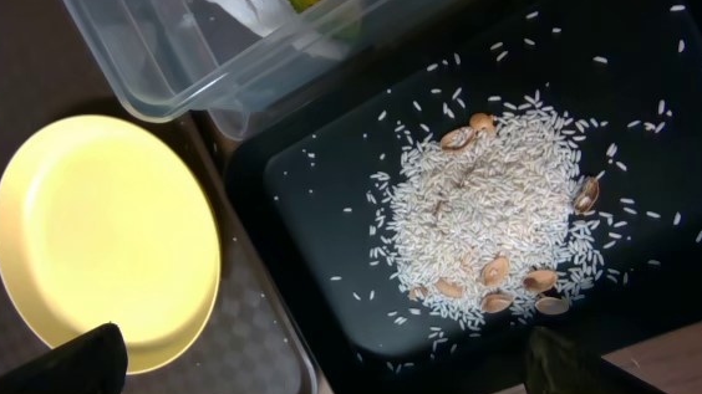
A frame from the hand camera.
In your own frame, how far and which ways do you need to move to touch the black tray at (622, 27)?
Options: left 160mm; up 73mm; forward 163mm | right 160mm; down 73mm; forward 163mm | left 160mm; down 73mm; forward 163mm | right 160mm; up 73mm; forward 163mm
right 160mm; up 73mm; forward 163mm
